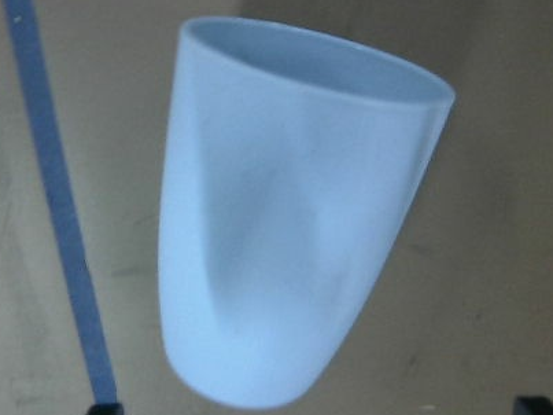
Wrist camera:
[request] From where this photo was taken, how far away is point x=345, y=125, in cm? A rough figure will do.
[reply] 18 cm
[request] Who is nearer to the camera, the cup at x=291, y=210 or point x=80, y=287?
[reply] The cup at x=291, y=210
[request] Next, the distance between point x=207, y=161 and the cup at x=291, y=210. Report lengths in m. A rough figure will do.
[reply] 0.03 m
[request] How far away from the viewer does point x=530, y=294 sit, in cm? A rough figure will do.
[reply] 25 cm
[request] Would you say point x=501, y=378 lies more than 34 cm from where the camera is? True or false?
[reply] False
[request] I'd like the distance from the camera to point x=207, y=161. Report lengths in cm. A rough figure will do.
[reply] 18 cm
